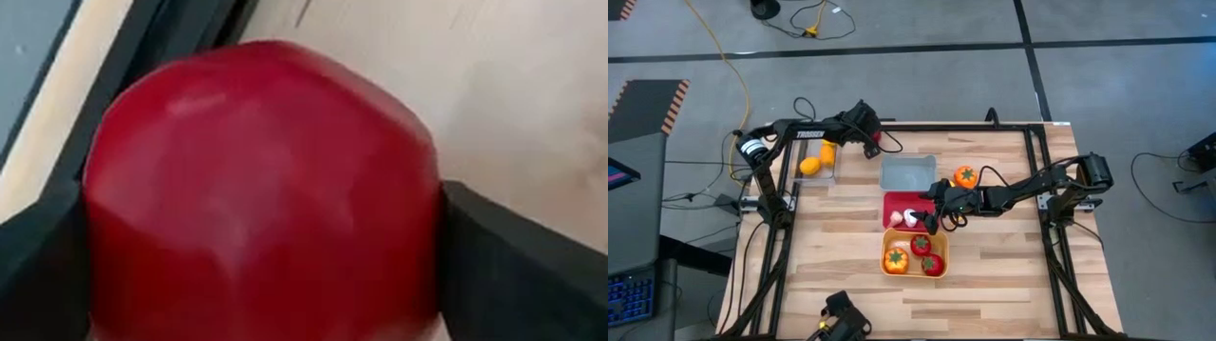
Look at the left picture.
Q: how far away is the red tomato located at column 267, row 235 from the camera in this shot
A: Its depth is about 8.7 cm.
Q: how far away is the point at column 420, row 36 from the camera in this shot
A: Its depth is about 13.0 cm.
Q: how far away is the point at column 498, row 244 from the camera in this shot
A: Its depth is about 8.9 cm.
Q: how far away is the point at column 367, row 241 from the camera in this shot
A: Its depth is about 9.1 cm.
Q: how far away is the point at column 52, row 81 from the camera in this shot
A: Its depth is about 13.4 cm.
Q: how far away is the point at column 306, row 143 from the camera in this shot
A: Its depth is about 8.9 cm.
